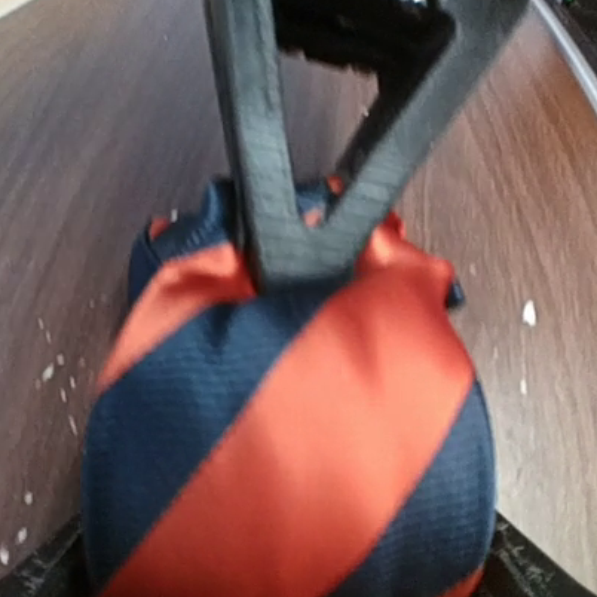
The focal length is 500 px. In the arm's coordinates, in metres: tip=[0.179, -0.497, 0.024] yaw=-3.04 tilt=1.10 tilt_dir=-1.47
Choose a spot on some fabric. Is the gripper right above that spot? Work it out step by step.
Fabric: pixel (288, 461)
Where the gripper would land: (288, 534)
Error right in the image: about 0.000 m
Error up in the image: about 0.001 m
Image right, in the arm's axes = (cos(yaw), sin(yaw)) = (cos(-3.04), sin(-3.04)) = (-0.995, -0.101)
Image up, in the arm's axes = (-sin(yaw), cos(yaw)) = (0.101, -0.995)
Move = error right * image right + error up * image up = 0.000 * (-0.995, -0.101) + 0.001 * (0.101, -0.995) = (0.000, -0.001) m
Goal = tip + move = (0.179, -0.497) + (0.000, -0.001) = (0.179, -0.498) m
Distance to move = sqrt(0.000^2 + (-0.001)^2) = 0.001 m
Lined up (within 0.02 m)? 0.001 < 0.02, so yes
